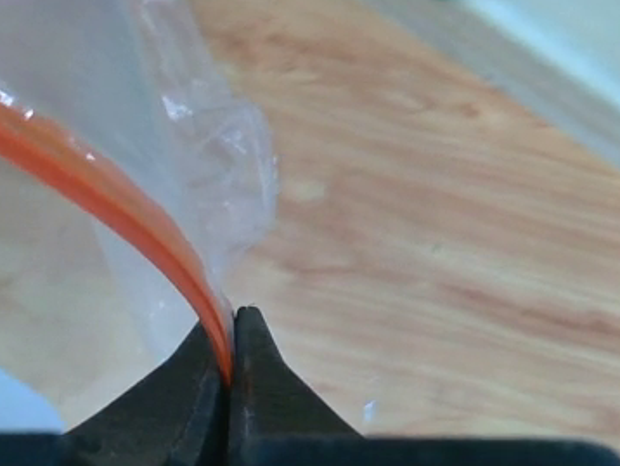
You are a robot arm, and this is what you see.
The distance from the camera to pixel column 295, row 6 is 15 inches.
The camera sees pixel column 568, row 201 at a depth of 17 inches.
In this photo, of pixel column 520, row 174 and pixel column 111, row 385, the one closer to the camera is pixel column 111, row 385.
